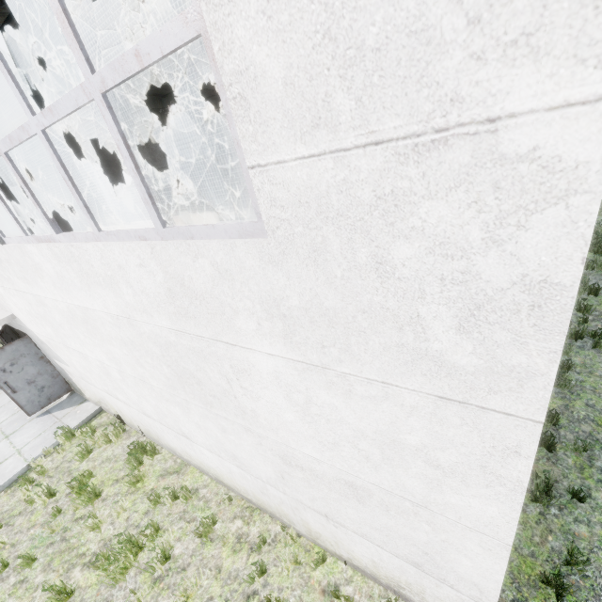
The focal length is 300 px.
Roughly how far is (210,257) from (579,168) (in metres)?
1.95

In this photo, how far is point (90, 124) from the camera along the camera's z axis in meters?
9.89

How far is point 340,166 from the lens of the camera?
1321 millimetres

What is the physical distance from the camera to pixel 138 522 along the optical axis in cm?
550

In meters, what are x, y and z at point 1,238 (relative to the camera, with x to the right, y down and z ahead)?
(-4.83, -1.01, 4.85)

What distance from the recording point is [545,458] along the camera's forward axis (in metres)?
4.90

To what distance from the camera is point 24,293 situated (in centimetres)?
582

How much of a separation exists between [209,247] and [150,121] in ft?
58.1

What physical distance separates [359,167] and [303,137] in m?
0.29

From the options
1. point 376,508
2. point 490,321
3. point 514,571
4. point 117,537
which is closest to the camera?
point 490,321

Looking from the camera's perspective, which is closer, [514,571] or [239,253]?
[239,253]

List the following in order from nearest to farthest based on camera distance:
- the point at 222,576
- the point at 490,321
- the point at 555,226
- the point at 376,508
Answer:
the point at 555,226, the point at 490,321, the point at 376,508, the point at 222,576

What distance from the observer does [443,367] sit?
1.61 metres

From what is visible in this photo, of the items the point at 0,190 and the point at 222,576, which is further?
the point at 222,576

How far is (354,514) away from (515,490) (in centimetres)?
199

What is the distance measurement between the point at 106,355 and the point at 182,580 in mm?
3693

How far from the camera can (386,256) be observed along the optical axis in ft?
4.71

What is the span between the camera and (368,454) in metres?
2.46

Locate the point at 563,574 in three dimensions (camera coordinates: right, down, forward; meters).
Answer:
(3.28, 3.41, 3.75)

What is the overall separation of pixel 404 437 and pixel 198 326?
1.96m

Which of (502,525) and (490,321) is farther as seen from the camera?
(502,525)

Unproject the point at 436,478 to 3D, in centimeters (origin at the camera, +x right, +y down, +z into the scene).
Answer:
(97, 126, 215)

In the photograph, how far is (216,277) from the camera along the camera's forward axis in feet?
7.36
